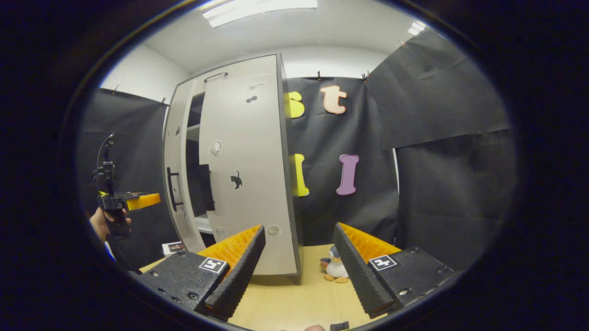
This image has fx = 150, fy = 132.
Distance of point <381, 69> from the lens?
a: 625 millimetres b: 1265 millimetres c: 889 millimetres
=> a
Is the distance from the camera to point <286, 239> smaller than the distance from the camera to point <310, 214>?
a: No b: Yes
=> b
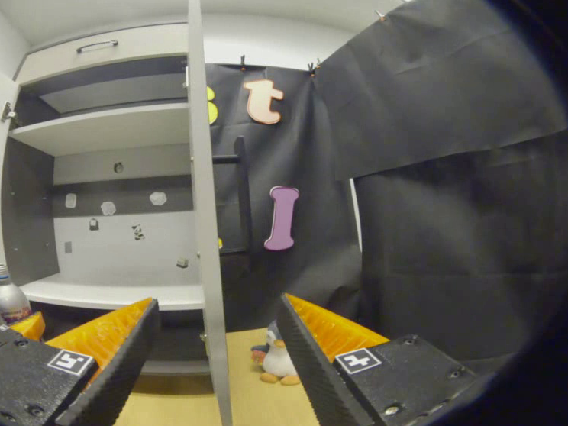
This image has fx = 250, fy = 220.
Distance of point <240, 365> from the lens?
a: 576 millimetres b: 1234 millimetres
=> a
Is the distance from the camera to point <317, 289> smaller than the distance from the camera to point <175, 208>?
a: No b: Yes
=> a
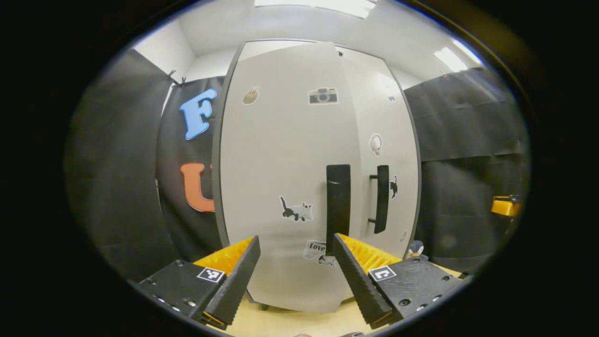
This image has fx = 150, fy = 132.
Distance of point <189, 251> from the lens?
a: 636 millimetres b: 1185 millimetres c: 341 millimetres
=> a
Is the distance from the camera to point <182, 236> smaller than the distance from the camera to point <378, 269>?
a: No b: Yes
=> a
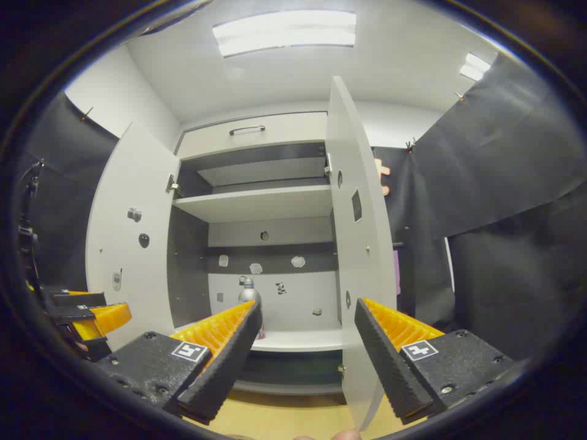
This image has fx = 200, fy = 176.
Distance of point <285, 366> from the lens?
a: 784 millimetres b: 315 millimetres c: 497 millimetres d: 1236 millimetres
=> c
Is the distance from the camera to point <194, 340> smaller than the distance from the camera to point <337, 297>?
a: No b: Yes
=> b
